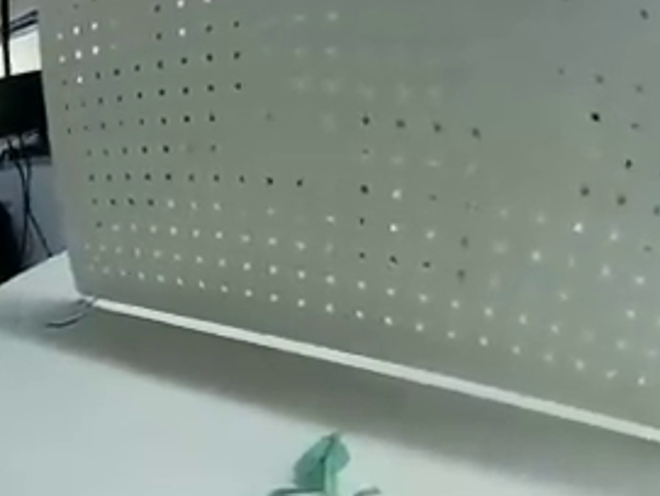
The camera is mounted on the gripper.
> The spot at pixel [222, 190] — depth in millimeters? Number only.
427
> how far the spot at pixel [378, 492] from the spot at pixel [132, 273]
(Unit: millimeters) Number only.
341
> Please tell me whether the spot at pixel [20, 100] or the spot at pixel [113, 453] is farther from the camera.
spot at pixel [20, 100]
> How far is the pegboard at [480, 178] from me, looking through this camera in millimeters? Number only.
341
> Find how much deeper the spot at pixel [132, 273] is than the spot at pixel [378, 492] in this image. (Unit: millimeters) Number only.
211
